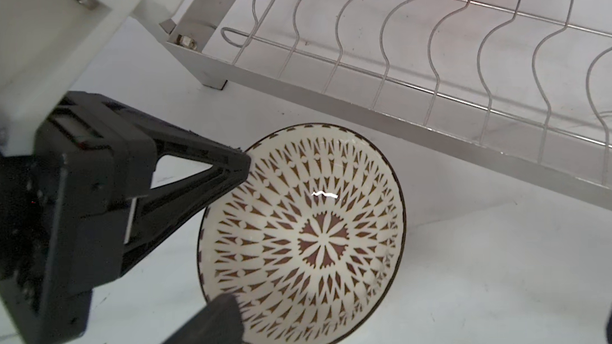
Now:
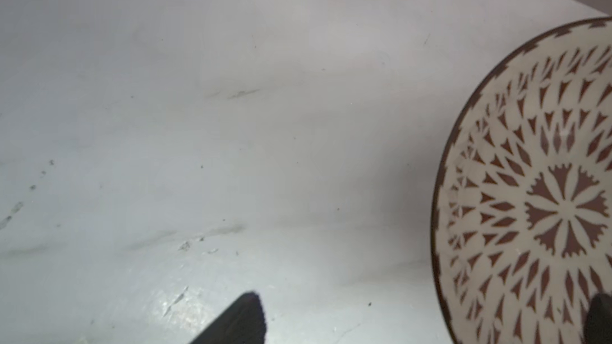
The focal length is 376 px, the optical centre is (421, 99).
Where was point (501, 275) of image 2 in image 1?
[271, 270]
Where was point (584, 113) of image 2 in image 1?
[326, 179]
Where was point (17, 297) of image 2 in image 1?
hidden
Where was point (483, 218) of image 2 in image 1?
[269, 238]
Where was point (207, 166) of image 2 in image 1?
hidden
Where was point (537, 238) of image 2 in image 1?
[304, 259]
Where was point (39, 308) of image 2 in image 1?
hidden
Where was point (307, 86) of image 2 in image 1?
hidden
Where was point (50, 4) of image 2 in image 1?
hidden
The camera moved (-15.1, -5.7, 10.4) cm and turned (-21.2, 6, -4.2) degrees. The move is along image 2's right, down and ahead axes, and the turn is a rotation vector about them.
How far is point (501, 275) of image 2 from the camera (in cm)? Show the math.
In image 1: (271, 270)
Lens distortion: small, but non-square pixels can throw off triangulation
Estimated depth ≈ 13.7 cm
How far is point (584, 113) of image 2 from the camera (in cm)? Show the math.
In image 1: (326, 179)
Lens distortion: small
Without the rotation = (326, 179) rotated by (21.2, -6, 4.2) degrees = (283, 30)
Disparity in x = 283 − 584 = -301 px
Pixels from centre = 283 − 421 = -138 px
Depth = (focal length × move right − pixels from centre × move ahead) ÷ disparity = (376 × (-15.1) − (-138) × 10.4) ÷ (-301) = (-5677.6 − (-1435.2)) ÷ (-301) = -4242.4 ÷ (-301) = 14.1 cm
